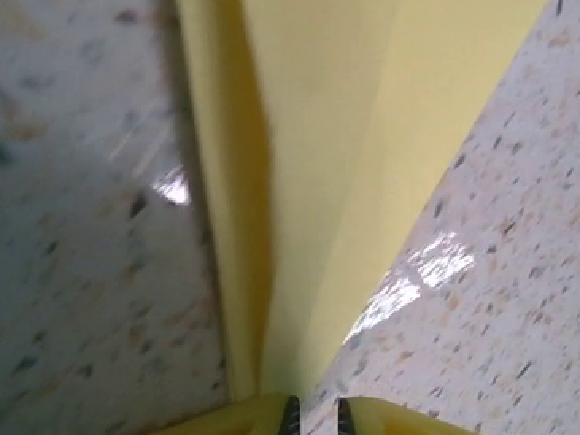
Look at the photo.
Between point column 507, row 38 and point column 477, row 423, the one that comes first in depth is point column 507, row 38.
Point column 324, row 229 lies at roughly nine centimetres from the camera.
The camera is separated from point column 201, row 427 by eight centimetres.
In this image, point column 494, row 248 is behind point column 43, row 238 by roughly six centimetres.
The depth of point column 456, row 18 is nine centimetres.
